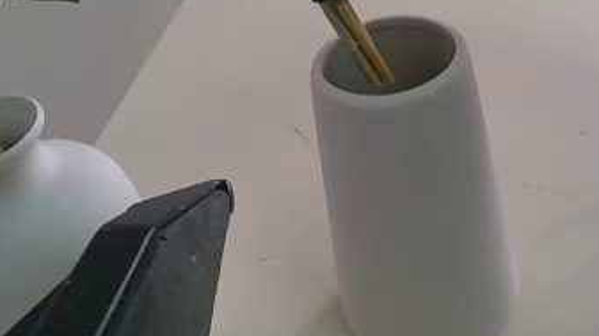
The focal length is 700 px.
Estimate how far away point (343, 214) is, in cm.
26.8
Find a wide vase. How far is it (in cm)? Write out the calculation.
Position in the image: (413, 207)
Edges: (328, 205), (493, 180)
Span in the image = √((493 − 328)² + (205 − 180)²) = 167 px
Real span ≈ 6.7 cm
Distance = focal length × real span ÷ span in the image = 700 × 6.7 ÷ 167 = 28.1 cm
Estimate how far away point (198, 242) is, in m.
0.09
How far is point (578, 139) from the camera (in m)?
0.40
